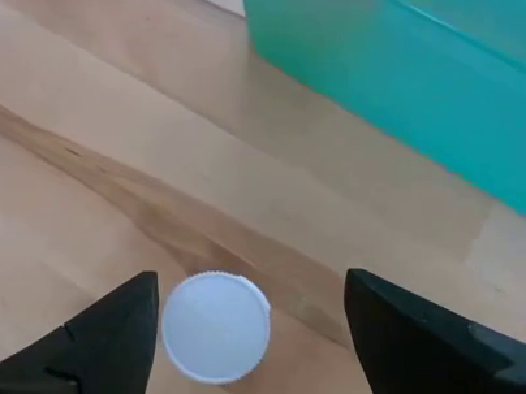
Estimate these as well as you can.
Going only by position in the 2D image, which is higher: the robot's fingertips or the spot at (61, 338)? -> In the 2D image, the robot's fingertips appear higher than the spot at (61, 338).
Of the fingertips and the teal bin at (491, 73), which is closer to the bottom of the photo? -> The fingertips are nearer the bottom of the photo than the teal bin at (491, 73).
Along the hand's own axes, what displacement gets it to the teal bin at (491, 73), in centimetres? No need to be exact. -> 6cm right, 5cm up and 3cm forward, gripper frame.
